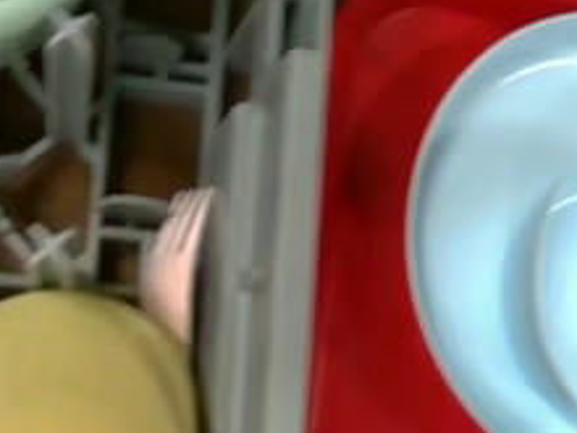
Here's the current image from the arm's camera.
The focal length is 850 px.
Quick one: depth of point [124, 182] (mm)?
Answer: 293
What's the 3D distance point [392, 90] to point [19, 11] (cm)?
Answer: 16.2
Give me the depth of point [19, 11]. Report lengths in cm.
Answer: 19.9
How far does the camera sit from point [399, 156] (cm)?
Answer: 32.3
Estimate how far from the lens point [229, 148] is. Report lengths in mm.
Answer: 258
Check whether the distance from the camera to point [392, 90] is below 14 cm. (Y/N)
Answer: N
